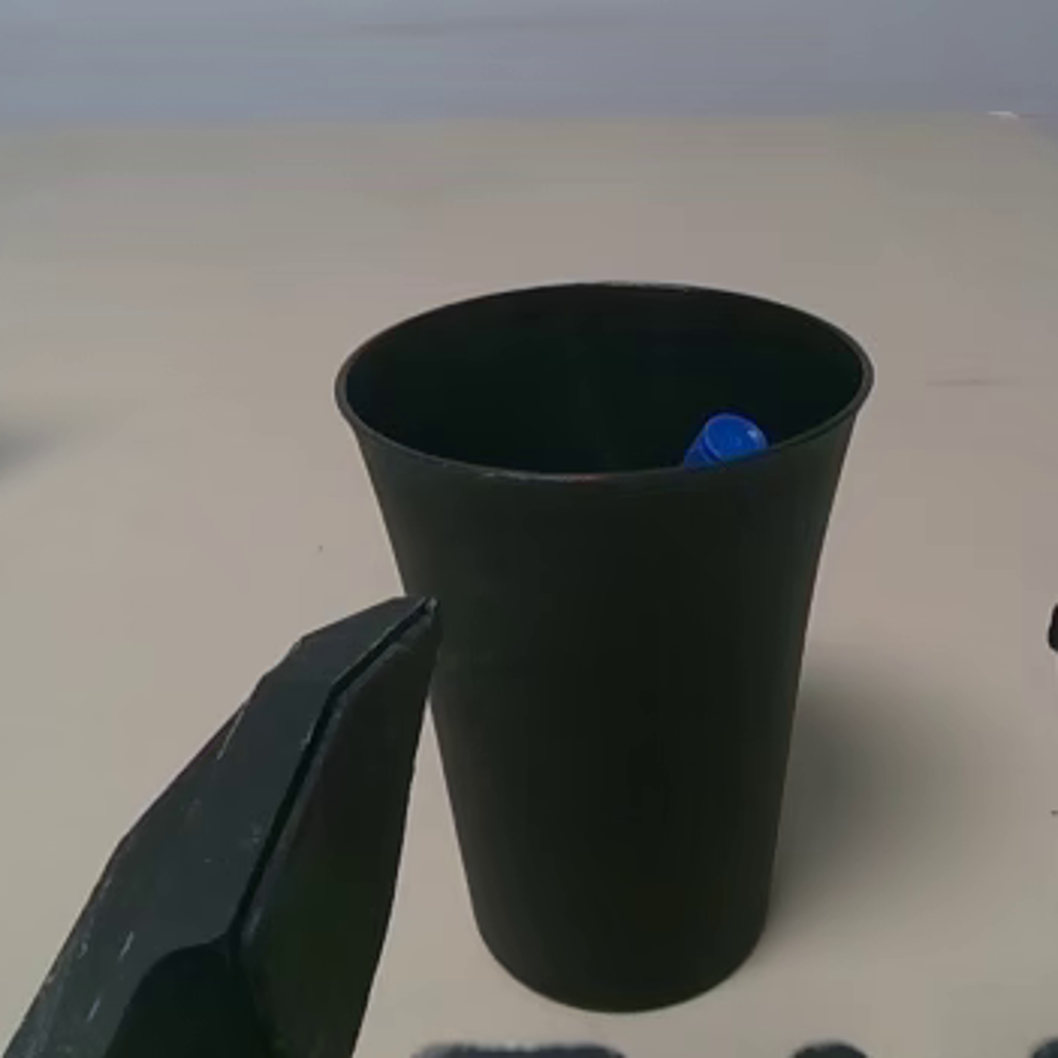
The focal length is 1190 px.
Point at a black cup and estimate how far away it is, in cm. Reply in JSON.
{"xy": [619, 589], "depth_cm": 16.6}
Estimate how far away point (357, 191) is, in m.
0.790
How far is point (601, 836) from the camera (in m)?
0.197
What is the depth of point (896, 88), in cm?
135.0
